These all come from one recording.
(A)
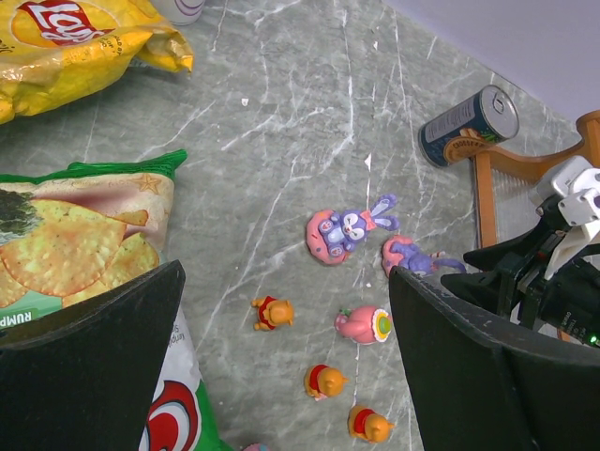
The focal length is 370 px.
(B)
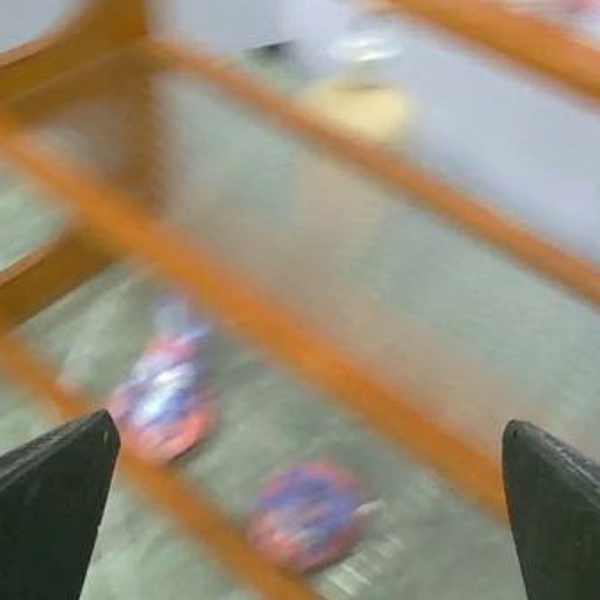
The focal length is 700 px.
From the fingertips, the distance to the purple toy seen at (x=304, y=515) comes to 20.9 cm.
